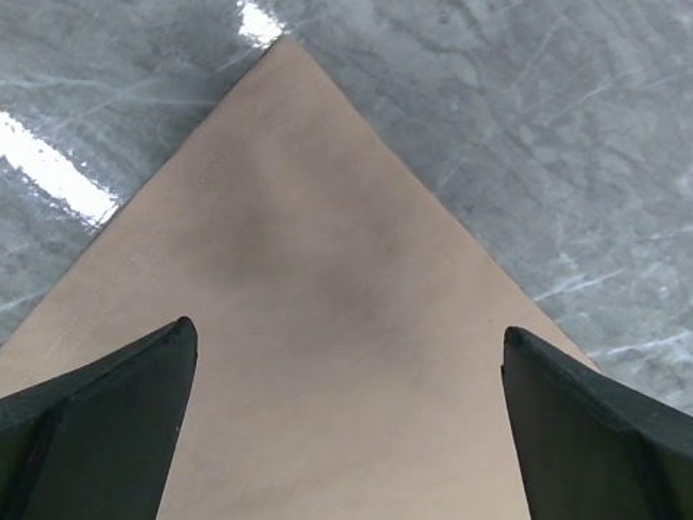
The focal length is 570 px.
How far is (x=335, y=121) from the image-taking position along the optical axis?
8.62 inches

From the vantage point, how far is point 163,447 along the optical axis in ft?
0.422

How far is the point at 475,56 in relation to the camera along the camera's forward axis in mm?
223

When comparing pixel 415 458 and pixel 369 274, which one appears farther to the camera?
pixel 415 458

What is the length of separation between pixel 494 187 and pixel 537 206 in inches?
0.99

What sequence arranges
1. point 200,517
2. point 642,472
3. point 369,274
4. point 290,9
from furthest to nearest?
point 200,517 > point 369,274 > point 290,9 > point 642,472

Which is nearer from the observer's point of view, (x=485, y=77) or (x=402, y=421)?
(x=485, y=77)

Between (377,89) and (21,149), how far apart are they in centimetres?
12.8

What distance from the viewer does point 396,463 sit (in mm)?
290

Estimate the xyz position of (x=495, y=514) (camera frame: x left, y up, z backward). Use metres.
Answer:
(-0.087, -0.148, -0.323)

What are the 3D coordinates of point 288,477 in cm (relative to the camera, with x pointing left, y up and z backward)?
(2.8, -10.6, -27.6)

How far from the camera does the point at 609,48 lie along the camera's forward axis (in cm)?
23.5

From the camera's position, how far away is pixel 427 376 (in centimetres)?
27.5

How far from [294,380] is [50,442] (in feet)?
0.579

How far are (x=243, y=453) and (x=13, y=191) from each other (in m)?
0.147

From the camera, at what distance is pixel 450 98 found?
0.227 m

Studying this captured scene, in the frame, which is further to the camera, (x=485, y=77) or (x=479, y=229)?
(x=479, y=229)

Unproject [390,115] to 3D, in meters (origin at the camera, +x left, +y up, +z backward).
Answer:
(-0.018, 0.057, -0.224)

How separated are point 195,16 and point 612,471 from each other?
0.185 m

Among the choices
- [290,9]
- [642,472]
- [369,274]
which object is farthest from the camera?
[369,274]

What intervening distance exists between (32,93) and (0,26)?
0.070 ft

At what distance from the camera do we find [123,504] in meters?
0.108

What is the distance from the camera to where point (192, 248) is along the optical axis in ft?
0.738
